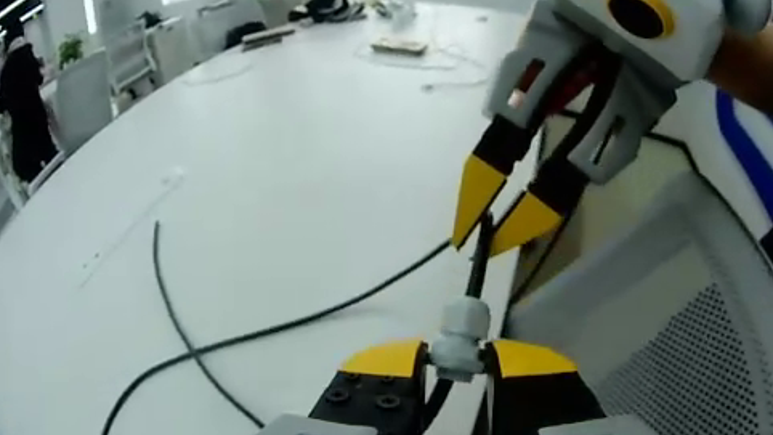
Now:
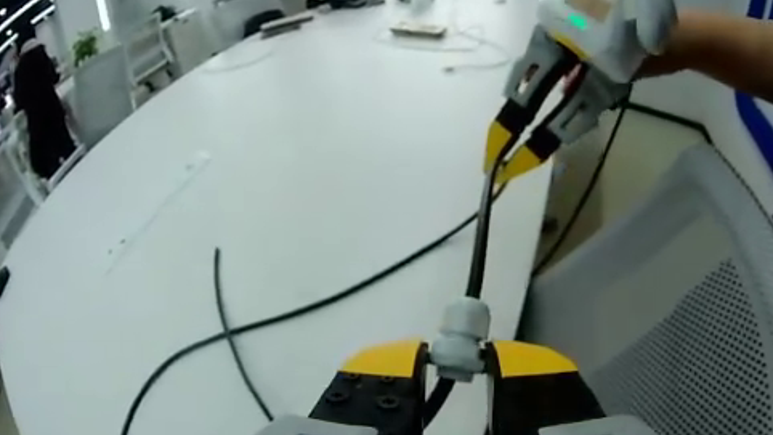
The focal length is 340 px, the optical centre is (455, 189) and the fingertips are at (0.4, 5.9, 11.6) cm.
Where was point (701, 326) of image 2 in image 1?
[686, 352]
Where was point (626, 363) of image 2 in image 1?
[609, 385]
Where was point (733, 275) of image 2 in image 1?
[719, 301]
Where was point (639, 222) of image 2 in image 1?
[622, 249]
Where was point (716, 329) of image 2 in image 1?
[701, 355]
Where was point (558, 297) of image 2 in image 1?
[538, 324]
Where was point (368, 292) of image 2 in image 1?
[342, 315]
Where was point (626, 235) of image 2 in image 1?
[611, 261]
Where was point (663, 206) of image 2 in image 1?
[648, 233]
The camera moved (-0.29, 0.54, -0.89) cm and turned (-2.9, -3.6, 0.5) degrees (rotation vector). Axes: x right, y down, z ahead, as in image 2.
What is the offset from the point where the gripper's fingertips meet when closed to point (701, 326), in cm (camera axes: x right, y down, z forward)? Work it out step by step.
In image 1: (686, 352)
Lens distortion: too large to triangulate
Depth: about 15.6 cm
Right of the camera: about 15.2 cm
Down from the camera: about 8.5 cm
Offset = (right, down, depth) - fingertips = (15.2, 8.5, 15.6) - (0.4, 5.9, 11.6) = (14.8, 2.6, 4.0) cm
Would closing now pinch that exact spot? no
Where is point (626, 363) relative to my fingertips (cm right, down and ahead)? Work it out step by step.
In image 1: (609, 385)
Lens distortion: too large to triangulate
Depth: about 20.0 cm
Right of the camera: about 12.4 cm
Down from the camera: about 12.6 cm
Offset = (right, down, depth) - fingertips = (12.4, 12.6, 20.0) - (0.4, 5.9, 11.6) = (12.0, 6.7, 8.4) cm
Would closing now pinch that exact spot? no
